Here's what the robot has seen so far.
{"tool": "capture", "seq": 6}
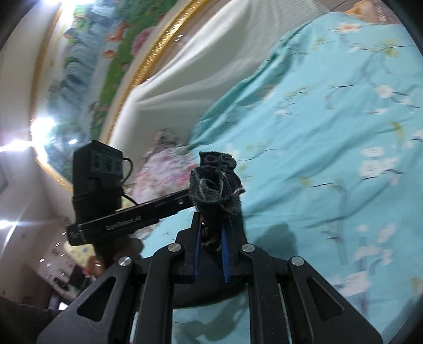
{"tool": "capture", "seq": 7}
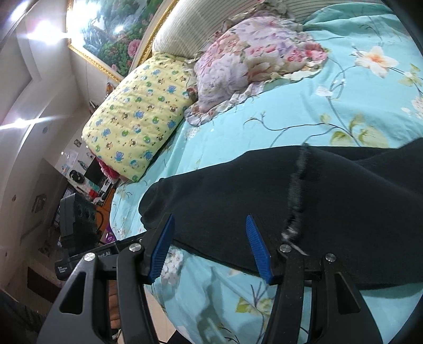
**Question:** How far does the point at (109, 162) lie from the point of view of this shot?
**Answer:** The point at (109, 162) sits about 475 mm away.

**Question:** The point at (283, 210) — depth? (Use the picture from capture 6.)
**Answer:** The point at (283, 210) sits about 196 mm away.

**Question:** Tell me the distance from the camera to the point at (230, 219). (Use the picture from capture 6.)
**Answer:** Somewhere near 108 mm.

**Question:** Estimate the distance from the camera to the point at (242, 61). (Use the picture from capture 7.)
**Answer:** 330 mm from the camera.

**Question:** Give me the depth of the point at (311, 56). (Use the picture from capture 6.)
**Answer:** 277 mm or so.

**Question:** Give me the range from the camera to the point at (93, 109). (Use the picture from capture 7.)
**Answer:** Estimated at 2035 mm.

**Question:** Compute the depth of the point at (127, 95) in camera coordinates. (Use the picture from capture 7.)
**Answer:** 520 mm, roughly.

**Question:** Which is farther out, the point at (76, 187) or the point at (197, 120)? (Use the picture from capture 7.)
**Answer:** The point at (76, 187) lies farther out.

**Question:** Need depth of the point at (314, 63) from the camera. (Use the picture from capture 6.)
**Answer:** The depth is 258 mm.

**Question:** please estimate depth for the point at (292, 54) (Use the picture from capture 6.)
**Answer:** Close to 339 mm.

